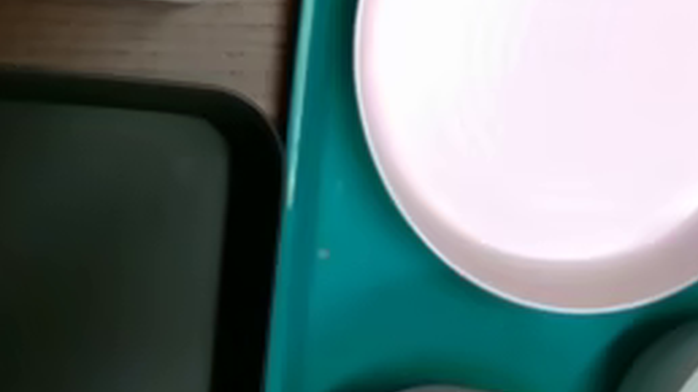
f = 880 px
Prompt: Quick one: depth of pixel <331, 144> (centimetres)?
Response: 31.4 cm or so.

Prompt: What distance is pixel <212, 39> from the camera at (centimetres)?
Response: Approximately 30.1 cm.

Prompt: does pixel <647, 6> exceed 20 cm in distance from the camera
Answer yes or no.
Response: Yes

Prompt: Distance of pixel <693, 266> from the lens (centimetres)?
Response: Around 34.3 cm.

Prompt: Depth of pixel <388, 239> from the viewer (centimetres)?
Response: It's 32.4 cm away.

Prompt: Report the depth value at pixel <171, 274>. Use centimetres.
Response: Depth: 30.4 cm.

